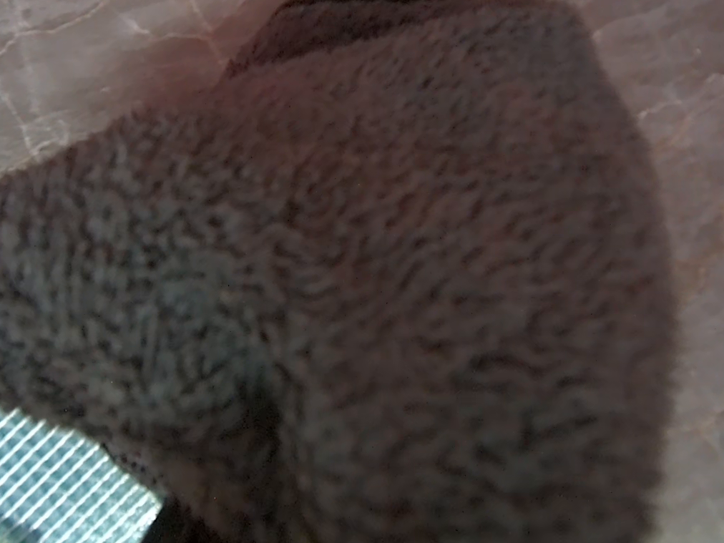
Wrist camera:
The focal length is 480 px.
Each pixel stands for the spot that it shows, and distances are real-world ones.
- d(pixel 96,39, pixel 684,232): 5.5 inches
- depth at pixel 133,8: 4.0 inches
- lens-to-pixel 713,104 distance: 4.5 inches
